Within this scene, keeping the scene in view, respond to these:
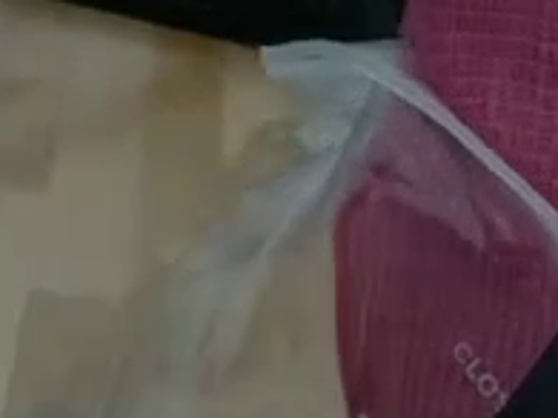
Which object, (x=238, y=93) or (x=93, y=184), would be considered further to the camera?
(x=238, y=93)

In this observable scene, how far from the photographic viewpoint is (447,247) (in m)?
0.126

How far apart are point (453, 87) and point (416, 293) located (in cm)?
3.0

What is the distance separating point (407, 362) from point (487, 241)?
0.93 inches

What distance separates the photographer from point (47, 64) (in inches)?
22.78

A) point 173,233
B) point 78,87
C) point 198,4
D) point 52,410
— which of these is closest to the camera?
point 52,410

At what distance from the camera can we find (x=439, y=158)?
0.125 m

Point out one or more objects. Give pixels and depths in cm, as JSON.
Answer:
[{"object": "bandage", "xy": [547, 130], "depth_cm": 11.6}]

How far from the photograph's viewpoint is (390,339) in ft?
0.447

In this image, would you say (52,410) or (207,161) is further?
(207,161)

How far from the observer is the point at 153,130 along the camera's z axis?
0.564 metres

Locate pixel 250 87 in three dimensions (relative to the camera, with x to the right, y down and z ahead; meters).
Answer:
(-0.015, -0.078, 0.617)

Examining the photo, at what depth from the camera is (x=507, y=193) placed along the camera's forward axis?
117 mm

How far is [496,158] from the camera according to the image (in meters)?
0.118

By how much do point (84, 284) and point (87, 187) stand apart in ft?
0.214

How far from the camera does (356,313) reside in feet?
0.465

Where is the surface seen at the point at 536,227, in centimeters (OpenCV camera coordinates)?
(3.2, 0.2, 11.4)

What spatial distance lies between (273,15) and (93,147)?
0.999 feet
